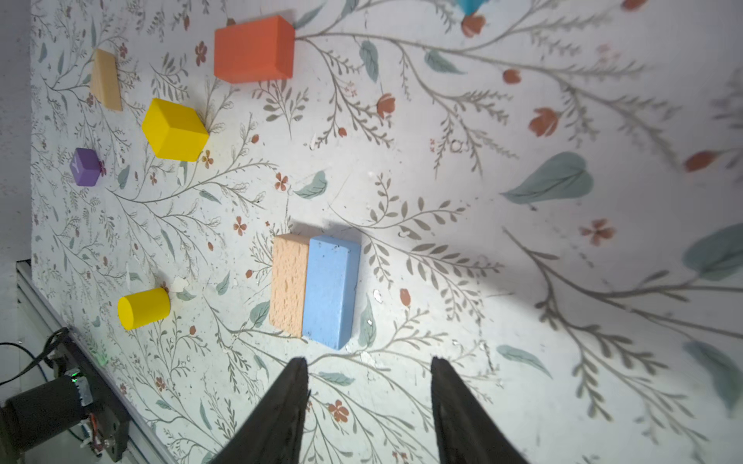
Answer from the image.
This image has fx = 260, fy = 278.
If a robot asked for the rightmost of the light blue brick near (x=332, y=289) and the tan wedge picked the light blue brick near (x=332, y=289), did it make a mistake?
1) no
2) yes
1) no
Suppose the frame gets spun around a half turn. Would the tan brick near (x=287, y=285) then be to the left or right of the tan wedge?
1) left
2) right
1) left
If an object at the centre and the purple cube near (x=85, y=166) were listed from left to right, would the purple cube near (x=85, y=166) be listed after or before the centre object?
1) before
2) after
1) before
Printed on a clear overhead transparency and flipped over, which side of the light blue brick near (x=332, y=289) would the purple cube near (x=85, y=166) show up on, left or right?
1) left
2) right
2) right
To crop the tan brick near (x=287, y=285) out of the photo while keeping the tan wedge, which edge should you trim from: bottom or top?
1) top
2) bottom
2) bottom
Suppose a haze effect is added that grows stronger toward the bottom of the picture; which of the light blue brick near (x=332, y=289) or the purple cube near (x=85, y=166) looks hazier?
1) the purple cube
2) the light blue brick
2) the light blue brick
